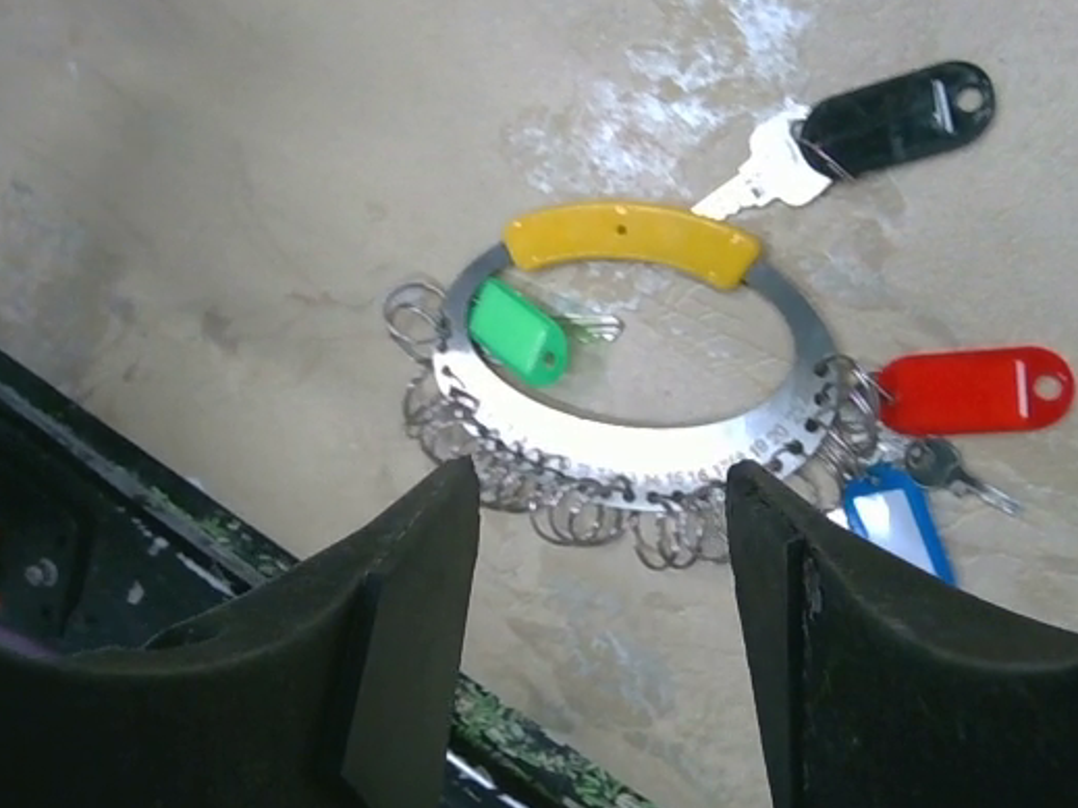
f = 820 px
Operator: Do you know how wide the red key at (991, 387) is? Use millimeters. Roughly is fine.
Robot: around 21 mm
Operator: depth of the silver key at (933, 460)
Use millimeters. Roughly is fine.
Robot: around 219 mm
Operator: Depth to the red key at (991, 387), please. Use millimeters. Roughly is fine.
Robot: around 209 mm
